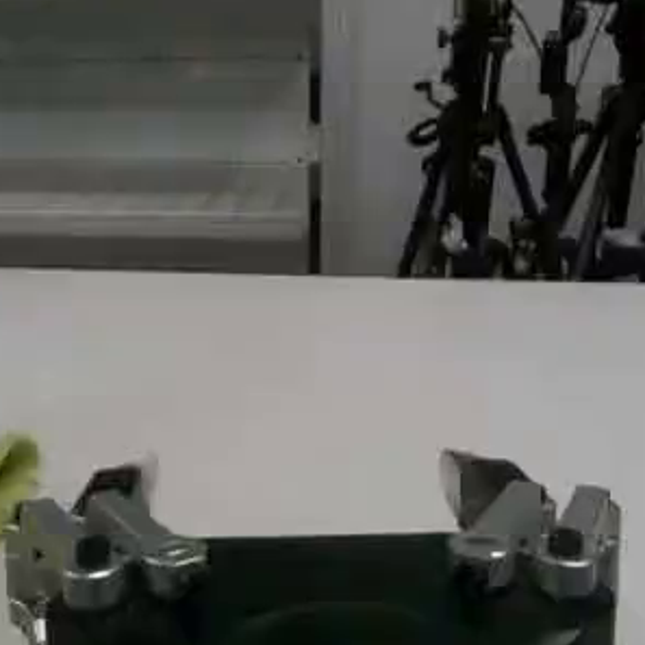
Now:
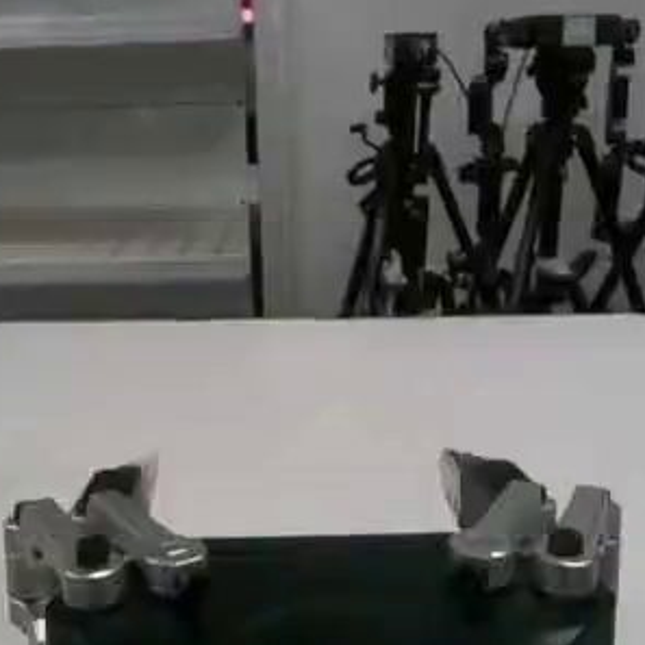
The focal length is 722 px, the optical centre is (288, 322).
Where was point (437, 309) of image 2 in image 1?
[496, 276]
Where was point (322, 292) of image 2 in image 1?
[379, 253]
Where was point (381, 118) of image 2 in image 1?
[447, 76]
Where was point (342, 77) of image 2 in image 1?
[407, 32]
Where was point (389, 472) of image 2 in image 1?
[451, 440]
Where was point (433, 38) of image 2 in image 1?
out of view
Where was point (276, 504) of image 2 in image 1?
[333, 467]
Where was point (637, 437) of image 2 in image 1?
out of view
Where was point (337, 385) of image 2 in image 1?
[397, 348]
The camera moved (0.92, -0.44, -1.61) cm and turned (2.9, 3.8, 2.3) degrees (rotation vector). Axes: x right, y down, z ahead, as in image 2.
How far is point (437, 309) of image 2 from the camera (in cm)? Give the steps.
Same point in image 1: (496, 276)
Lens distortion: small
With the camera's turn undone = (496, 276) rotated by (-2.9, -3.8, -2.3) degrees = (443, 306)
Parallax in x = 443 - 437 = 6 px, too small to triangulate
Depth by eye ≈ 122.8 cm
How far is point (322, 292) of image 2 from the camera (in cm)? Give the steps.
Same point in image 1: (379, 253)
Lens distortion: small
With the camera's turn undone = (379, 253) rotated by (-2.9, -3.8, -2.3) degrees = (328, 287)
Parallax in x = 328 - 322 = 6 px, too small to triangulate
Depth by eye ≈ 164.1 cm
